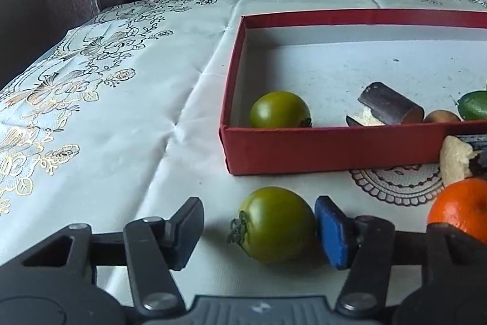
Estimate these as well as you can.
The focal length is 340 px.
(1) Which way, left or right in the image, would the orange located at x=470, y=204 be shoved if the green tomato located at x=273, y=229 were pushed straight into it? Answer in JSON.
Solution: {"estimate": "right"}
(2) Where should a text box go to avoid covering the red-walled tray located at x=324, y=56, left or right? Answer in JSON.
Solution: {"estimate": "left"}
